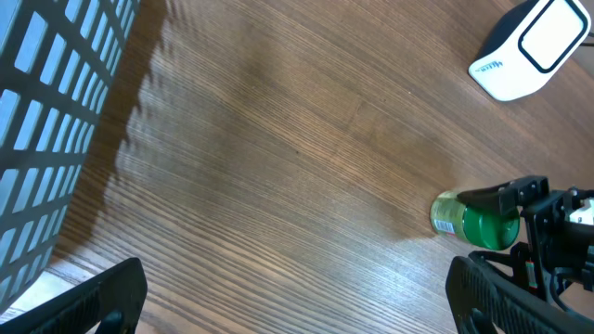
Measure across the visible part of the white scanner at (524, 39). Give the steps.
Real size ≈ 10.4 cm
Endpoints: (501, 18), (558, 69)
Size in pixels = √((558 - 501)² + (69 - 18)²) = 76 px
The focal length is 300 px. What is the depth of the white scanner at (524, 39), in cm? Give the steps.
Depth = focal length · real size / size in pixels = 300 · 10.4 / 76 = 41.1 cm
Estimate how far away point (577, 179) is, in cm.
51.5
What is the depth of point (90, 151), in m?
0.305
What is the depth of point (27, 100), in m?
0.146
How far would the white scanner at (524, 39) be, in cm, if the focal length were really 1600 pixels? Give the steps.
Depth = focal length · real size / size in pixels = 1600 · 10.4 / 76 = 218.9 cm
